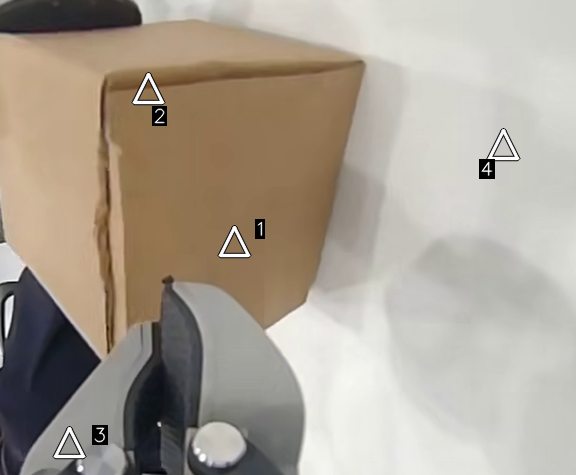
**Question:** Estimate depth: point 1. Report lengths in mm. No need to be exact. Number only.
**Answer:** 145

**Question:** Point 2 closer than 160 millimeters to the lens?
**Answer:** yep

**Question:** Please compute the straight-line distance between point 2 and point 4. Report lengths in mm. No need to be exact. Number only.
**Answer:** 78

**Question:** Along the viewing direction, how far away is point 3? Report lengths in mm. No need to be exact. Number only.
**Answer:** 82

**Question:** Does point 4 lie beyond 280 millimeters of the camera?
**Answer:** nope

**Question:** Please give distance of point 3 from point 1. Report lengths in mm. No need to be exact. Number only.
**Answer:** 76

